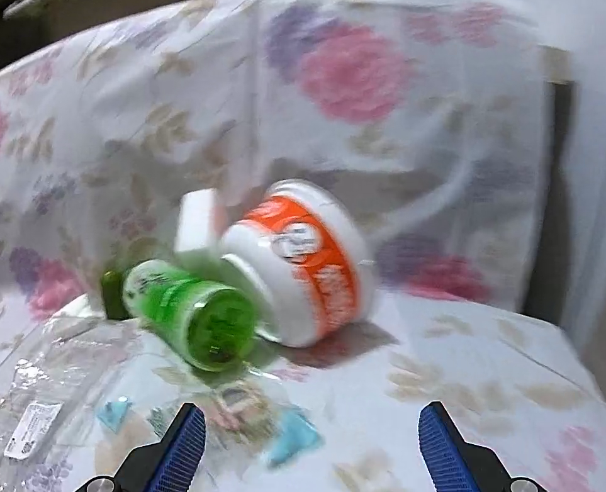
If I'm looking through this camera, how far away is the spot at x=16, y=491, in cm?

17.9 cm or so.

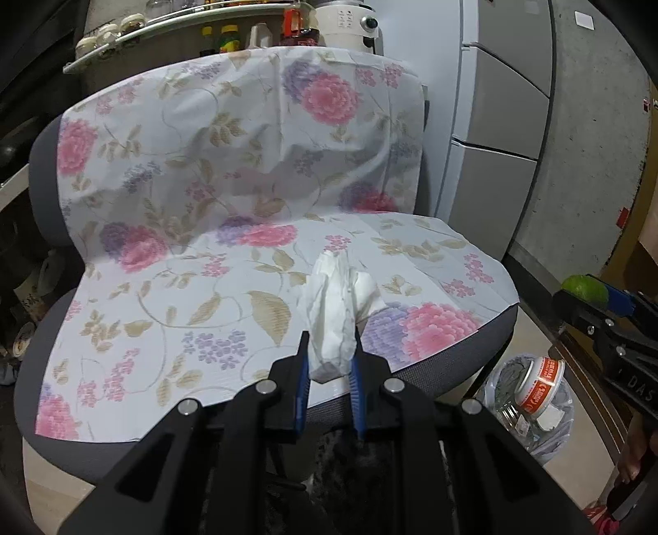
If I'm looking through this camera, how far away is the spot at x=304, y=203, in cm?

49.0 cm or so.

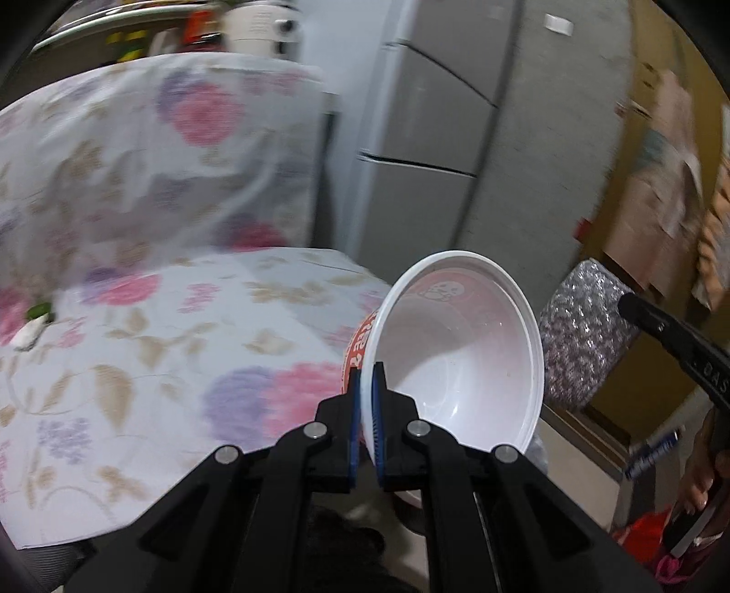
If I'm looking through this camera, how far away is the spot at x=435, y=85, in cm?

47.9 cm or so.

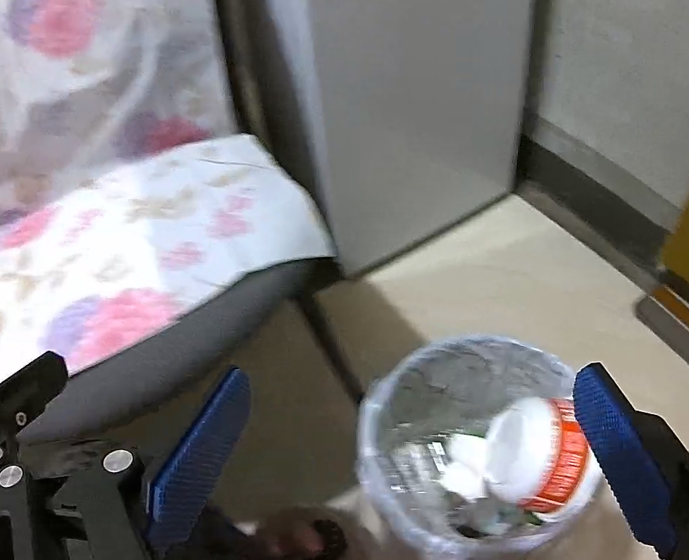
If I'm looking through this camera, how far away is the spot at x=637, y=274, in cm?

85.7 cm or so.

